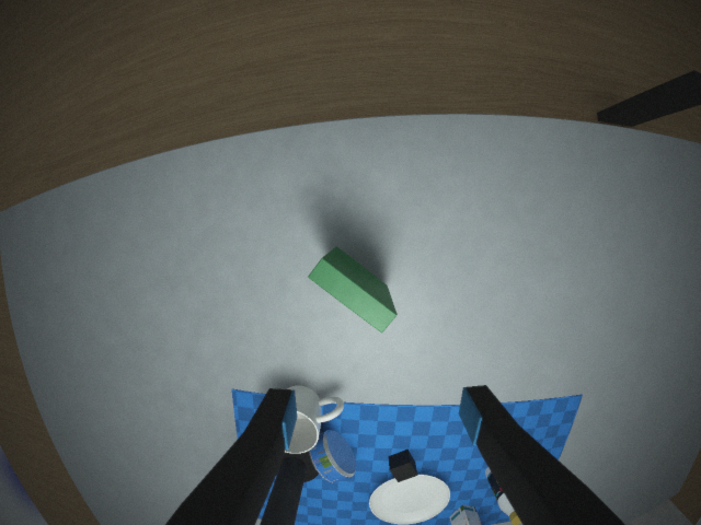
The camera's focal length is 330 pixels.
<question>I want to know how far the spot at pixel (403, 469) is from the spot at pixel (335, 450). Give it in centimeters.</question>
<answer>12.4</answer>
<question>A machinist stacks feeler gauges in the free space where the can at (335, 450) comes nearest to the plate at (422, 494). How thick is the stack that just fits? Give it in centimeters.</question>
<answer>8.1</answer>
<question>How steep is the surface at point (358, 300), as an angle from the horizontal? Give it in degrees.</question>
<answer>0</answer>
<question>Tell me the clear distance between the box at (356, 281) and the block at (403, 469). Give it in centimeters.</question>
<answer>27.5</answer>
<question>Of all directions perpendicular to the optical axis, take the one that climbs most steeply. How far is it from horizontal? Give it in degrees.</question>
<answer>7</answer>
